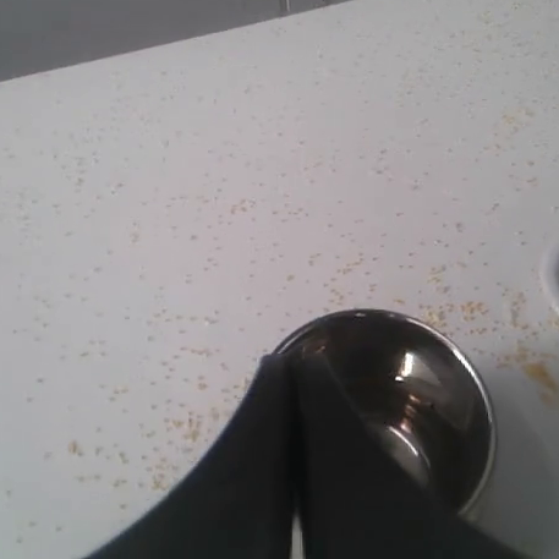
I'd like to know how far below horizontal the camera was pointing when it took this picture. 56°.
